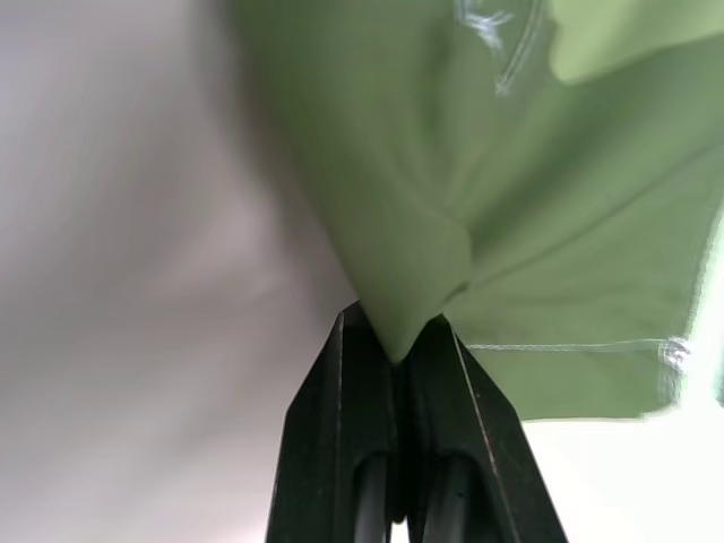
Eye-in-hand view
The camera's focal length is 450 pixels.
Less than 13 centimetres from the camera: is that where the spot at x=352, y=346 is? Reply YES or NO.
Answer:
YES
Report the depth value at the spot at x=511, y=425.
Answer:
6.1 centimetres
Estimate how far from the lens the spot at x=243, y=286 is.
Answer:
8.9 centimetres
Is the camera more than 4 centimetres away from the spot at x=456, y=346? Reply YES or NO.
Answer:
YES
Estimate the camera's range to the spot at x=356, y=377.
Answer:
6.3 centimetres
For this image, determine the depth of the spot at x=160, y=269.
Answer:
8.3 centimetres
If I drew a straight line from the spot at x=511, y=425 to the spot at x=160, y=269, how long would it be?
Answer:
6.6 centimetres
